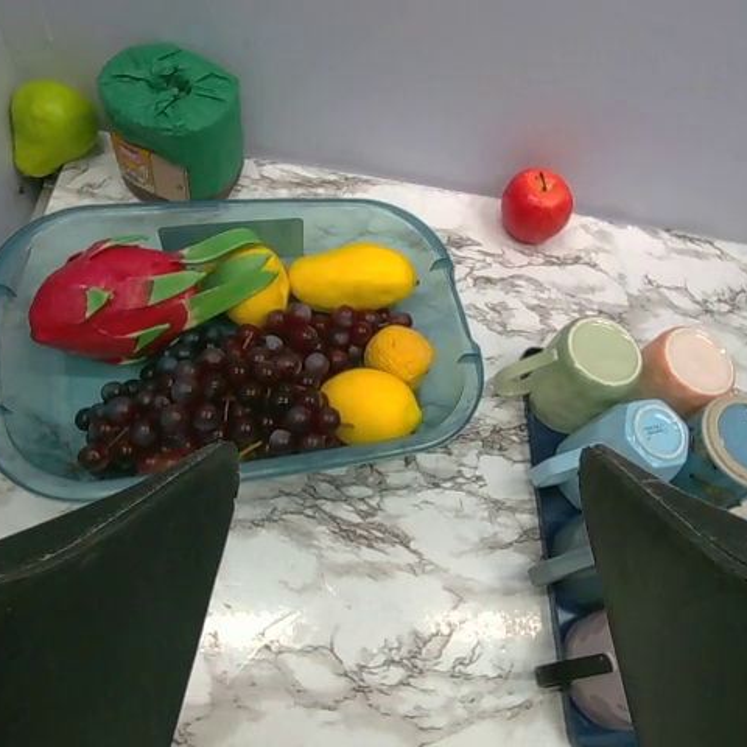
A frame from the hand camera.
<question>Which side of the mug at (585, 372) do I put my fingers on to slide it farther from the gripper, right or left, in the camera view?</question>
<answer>Left.</answer>
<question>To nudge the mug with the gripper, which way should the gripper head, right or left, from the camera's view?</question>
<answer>Right.</answer>
